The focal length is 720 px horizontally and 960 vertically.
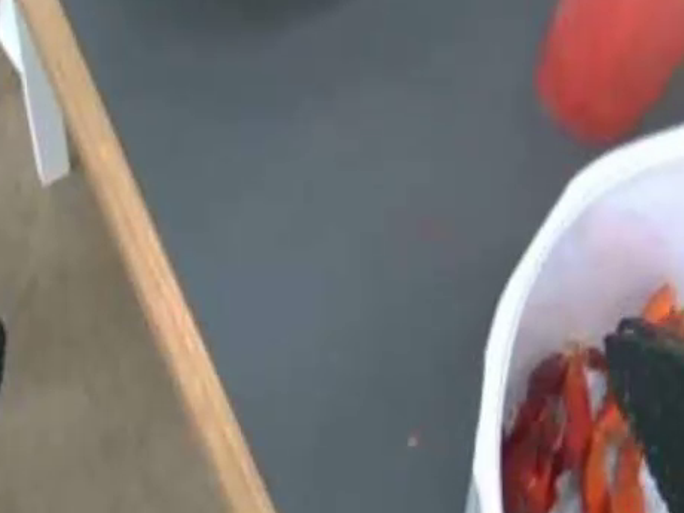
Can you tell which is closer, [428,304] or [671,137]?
[671,137]

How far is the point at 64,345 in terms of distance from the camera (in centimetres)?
110.3

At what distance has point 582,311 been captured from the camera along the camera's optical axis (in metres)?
0.33

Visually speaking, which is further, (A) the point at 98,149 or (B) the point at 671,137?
(A) the point at 98,149

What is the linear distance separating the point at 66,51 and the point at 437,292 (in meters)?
0.21

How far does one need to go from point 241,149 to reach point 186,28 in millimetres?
66

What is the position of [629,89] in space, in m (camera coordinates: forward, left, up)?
(0.373, -0.135, 0.059)

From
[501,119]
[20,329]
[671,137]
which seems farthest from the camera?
[20,329]

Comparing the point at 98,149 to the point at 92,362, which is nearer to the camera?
the point at 98,149

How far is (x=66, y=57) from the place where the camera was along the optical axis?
1.216 ft

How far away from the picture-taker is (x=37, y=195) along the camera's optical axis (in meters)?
1.18

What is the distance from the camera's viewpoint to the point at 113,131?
1.179ft

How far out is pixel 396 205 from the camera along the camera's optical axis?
0.37m

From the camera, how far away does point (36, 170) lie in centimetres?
119.8

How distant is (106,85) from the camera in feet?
1.20

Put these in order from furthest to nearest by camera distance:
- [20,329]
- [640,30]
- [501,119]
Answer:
[20,329] → [501,119] → [640,30]

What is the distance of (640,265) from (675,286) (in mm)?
22

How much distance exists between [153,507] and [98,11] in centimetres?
77.7

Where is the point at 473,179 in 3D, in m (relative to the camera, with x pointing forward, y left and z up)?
(0.381, -0.065, 0.029)

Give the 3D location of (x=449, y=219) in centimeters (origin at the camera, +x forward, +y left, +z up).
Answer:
(36.9, -5.1, 1.3)

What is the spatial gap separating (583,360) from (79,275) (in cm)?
97.2

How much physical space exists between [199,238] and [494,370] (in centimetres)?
16.0

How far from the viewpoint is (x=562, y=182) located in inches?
15.32
